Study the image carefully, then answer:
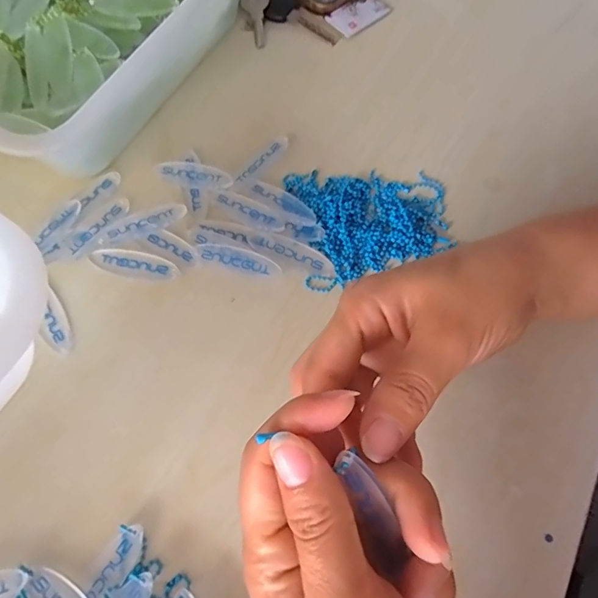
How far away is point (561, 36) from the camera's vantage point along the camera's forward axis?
37.3cm

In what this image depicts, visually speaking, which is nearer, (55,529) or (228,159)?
(55,529)

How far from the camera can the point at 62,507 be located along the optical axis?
0.734 feet

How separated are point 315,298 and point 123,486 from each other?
0.145 metres

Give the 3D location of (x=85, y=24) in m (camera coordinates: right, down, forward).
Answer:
(-0.142, -0.183, 0.296)

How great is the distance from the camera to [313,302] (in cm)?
26.8

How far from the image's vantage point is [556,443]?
0.243 meters

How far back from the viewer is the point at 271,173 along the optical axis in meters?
0.305

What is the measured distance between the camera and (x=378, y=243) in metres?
0.279

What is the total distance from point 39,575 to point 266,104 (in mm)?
316

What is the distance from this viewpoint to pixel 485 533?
221 millimetres

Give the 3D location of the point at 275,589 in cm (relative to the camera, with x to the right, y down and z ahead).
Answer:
(-0.7, 8.9, 13.6)

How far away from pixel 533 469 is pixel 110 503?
22.2 cm

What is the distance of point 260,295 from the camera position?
0.268 m

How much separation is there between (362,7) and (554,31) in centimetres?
16.2

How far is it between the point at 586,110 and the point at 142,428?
0.434 metres

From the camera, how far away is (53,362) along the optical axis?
0.831 feet

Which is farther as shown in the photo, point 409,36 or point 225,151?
point 409,36

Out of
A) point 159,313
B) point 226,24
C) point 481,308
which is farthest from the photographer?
point 226,24

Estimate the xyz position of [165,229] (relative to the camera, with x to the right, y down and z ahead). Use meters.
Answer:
(-0.087, -0.045, 0.287)

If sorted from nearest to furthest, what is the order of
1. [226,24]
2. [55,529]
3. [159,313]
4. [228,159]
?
[55,529] < [159,313] < [228,159] < [226,24]

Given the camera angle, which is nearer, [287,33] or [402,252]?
[402,252]

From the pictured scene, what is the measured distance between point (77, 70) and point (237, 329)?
0.200m
